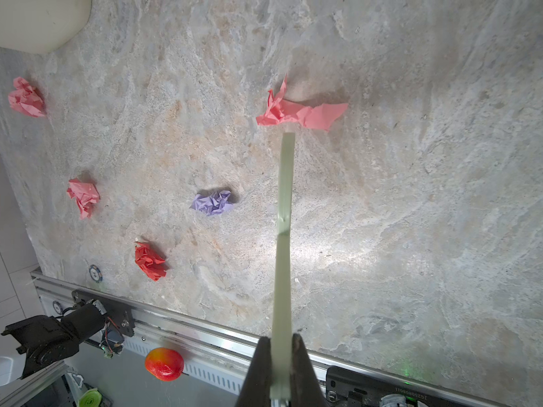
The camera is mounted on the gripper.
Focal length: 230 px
the spot at pixel (53, 76) depth from viewpoint - 0.41m
d(the spot at pixel (53, 76), the spot at pixel (502, 114)) - 0.61m
the spot at pixel (256, 382) to the spot at pixel (92, 292) dist - 0.63m
Euclidean distance the spot at pixel (276, 90) to the spot at pixel (474, 254) - 0.25m
